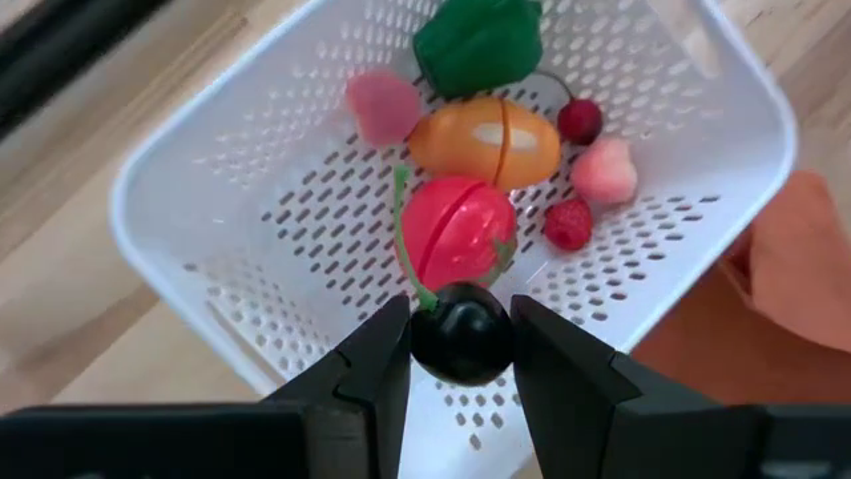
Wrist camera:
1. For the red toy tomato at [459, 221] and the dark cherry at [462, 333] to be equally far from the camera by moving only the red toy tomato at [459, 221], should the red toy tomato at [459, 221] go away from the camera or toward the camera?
Toward the camera
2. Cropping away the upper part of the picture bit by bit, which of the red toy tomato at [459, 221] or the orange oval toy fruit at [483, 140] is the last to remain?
The red toy tomato
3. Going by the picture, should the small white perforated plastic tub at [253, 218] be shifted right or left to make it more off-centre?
Left
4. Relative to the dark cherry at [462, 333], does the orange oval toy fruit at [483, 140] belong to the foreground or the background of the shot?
The background
